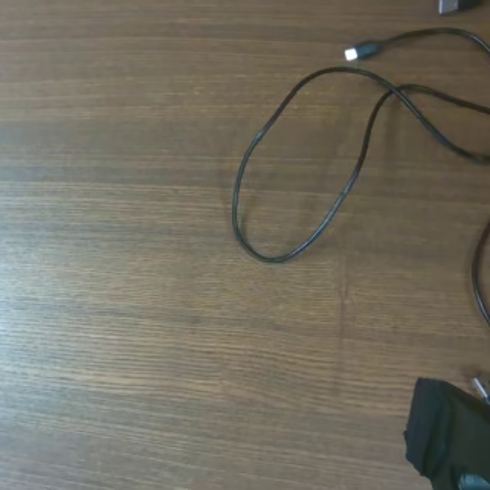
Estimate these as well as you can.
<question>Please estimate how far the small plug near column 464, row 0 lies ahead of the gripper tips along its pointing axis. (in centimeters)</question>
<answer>34.6 cm more.</answer>
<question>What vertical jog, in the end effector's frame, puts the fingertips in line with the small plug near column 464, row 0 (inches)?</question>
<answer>The gripper should go 2.7 in up.</answer>
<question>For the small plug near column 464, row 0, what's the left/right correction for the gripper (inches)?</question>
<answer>About 8.5 in to the right, I think.</answer>
